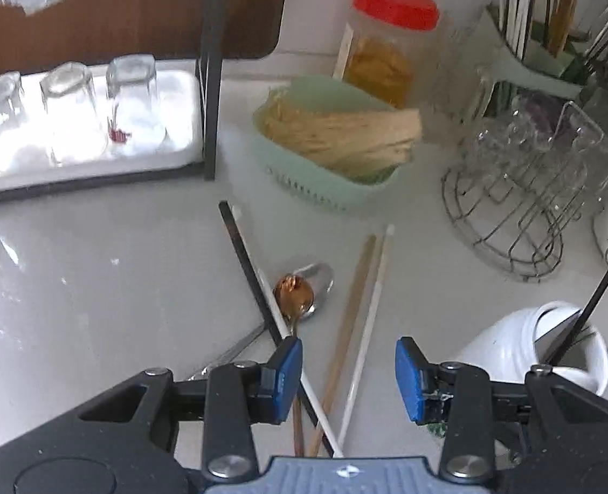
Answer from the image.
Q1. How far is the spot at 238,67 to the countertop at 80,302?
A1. 33.8 cm

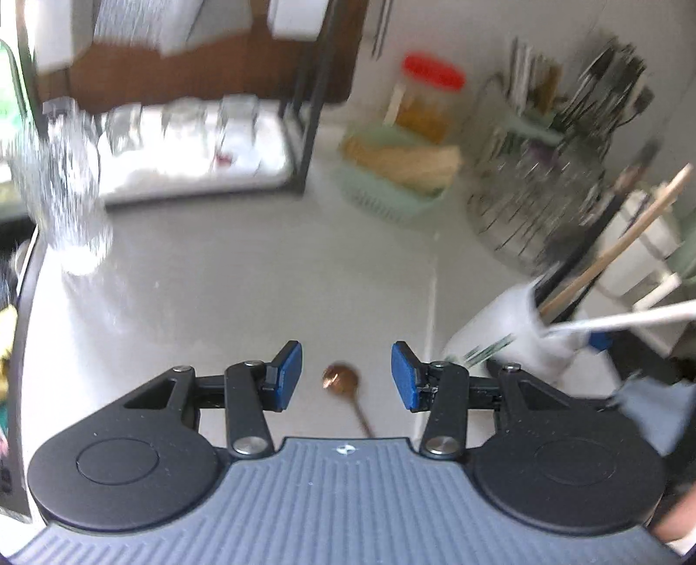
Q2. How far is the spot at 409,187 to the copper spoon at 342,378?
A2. 23.2 cm

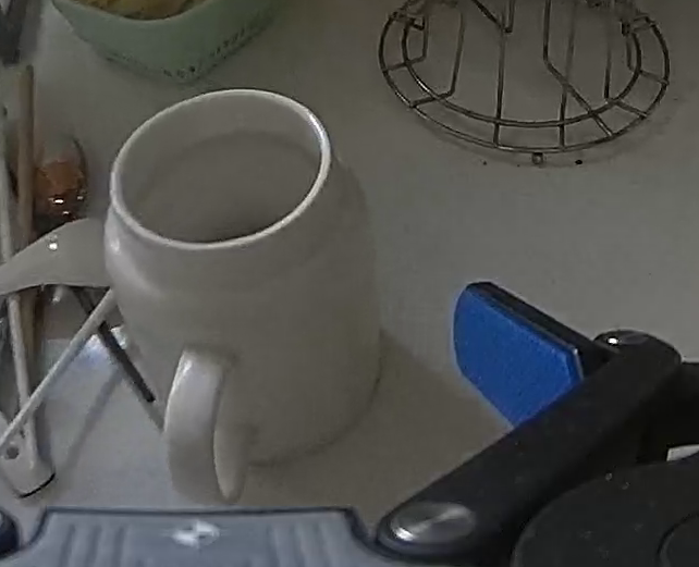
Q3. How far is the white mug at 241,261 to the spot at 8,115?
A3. 29.8 cm

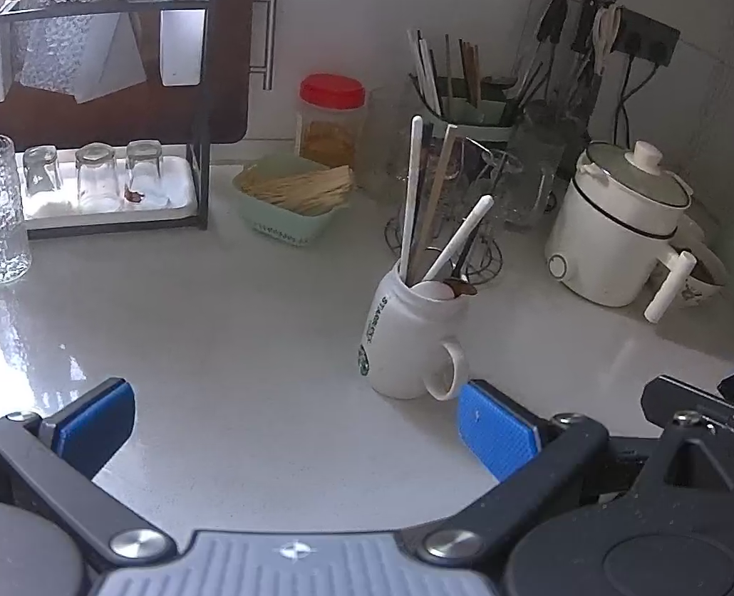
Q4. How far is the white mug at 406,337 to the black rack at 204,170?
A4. 33.0 cm

